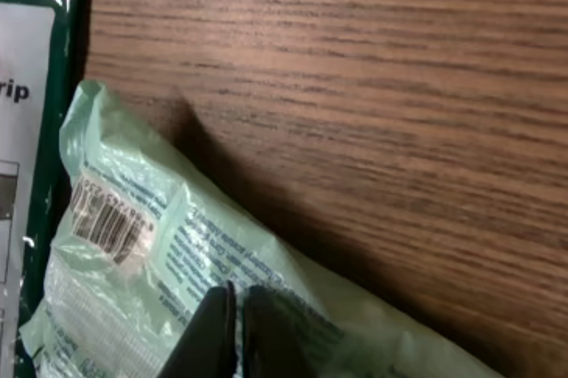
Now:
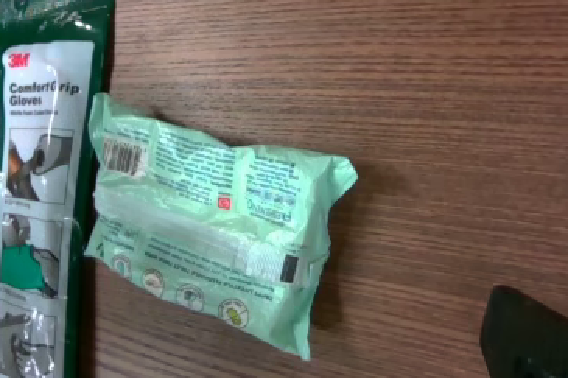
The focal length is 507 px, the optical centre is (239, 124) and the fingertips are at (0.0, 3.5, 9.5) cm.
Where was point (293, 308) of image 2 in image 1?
out of view
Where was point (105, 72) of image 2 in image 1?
[72, 65]
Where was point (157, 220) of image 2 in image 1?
[143, 370]
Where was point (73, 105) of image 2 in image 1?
[20, 119]
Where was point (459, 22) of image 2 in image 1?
out of view
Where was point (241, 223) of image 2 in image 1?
out of view
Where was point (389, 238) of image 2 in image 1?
out of view
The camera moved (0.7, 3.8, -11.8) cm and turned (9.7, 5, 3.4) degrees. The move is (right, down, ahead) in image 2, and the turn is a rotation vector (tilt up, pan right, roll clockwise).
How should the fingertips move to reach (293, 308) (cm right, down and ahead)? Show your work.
Match in image 1: out of view, so can't triangulate
Depth by eye ≈ 19.2 cm
Right of the camera = (x - centre x) · depth / focal length = (293 - 239) · 19.2 / 507 = 2.0 cm
Down from the camera = (y - centre y) · depth / focal length = (308 - 124) · 19.2 / 507 = 7.0 cm
From the fingertips = (right, down, depth) - fingertips = (2.0, 7.0, 19.2) - (0.0, 3.5, 9.5) = (2.0, 3.5, 9.7) cm
Between the fingers? no
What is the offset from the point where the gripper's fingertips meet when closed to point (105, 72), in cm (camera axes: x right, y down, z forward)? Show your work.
Match in image 1: (72, 65)
Lens distortion: small
Corrected for the turn = (72, 65) rotated by (-9.7, -5, -3.4) degrees = (21, 162)
Shift in y = 162 - 72 = 90 px
Pixels from centre = 162 - 124 = 38 px
Depth = (focal length · move down - pixels from centre · move ahead) / shift = (507 · 3.8 - 38 · (-11.8)) / 90 = (1926.6 - (-448.4)) / 90 = 2375 / 90 = 26.4 cm
Right of the camera = (x - centre x) · depth / focal length = (105 - 239) · 26.4 / 507 = -7.0 cm
Down from the camera = (y - centre y) · depth / focal length = (72 - 124) · 26.4 / 507 = -2.7 cm
From the fingertips = (right, down, depth) - fingertips = (-7.0, -2.7, 26.4) - (0.0, 3.5, 9.5) = (-7.0, -6.2, 16.9) cm
Between the fingers? no
